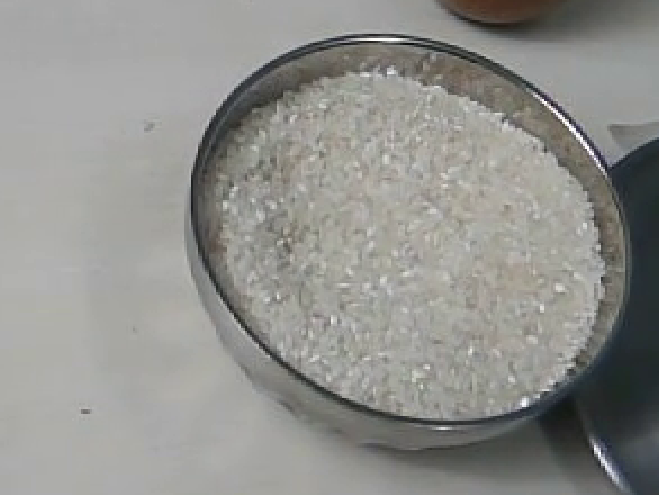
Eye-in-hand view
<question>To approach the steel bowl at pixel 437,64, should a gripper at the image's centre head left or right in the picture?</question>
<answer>right</answer>
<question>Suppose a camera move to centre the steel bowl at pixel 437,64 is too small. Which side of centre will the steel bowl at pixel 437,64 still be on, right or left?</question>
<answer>right</answer>
